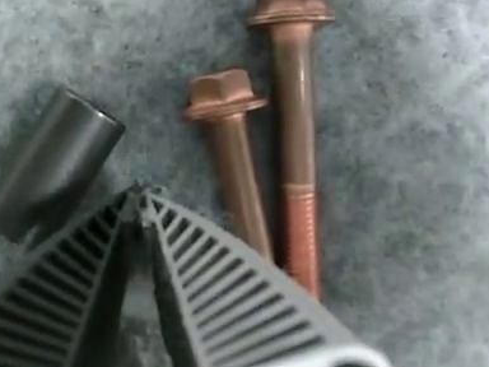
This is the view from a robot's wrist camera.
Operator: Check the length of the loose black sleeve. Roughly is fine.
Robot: 0.03 m
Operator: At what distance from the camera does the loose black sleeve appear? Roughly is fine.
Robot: 0.12 m
